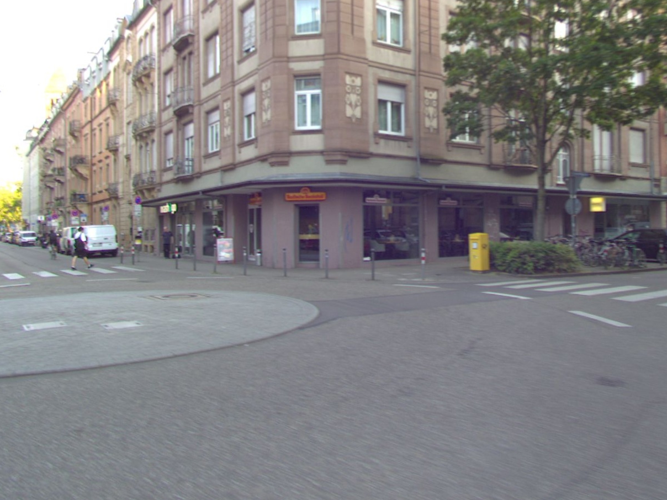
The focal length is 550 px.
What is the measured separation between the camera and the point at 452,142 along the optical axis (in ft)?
69.4

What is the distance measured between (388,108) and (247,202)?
24.3 feet

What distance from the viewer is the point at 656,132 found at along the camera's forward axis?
106ft

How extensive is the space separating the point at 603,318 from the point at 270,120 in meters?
14.7

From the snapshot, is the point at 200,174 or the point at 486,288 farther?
the point at 200,174

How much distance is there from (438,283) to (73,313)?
10132mm

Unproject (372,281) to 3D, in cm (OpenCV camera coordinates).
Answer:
(120, 92, 1679)

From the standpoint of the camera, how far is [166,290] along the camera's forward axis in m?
14.4

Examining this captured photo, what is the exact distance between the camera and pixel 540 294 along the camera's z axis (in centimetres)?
1235

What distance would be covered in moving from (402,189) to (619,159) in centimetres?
1606

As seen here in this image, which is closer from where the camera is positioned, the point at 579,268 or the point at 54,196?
the point at 579,268

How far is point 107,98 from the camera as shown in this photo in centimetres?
4284

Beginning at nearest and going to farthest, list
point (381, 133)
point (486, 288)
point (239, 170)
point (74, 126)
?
point (486, 288)
point (381, 133)
point (239, 170)
point (74, 126)

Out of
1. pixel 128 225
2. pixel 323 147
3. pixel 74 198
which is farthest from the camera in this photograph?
pixel 74 198

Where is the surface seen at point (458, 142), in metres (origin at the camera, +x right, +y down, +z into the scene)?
(5.51, -4.59, 23.80)

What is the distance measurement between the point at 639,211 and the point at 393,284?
2331 centimetres

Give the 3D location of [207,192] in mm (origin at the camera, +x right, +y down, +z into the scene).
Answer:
(-5205, -2349, 23049)

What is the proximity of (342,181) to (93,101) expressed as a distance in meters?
40.7

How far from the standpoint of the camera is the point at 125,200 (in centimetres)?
4110

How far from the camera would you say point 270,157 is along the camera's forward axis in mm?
20715

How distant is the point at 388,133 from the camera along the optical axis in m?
21.7

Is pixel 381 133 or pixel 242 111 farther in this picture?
pixel 242 111

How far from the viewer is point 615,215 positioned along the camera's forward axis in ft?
115
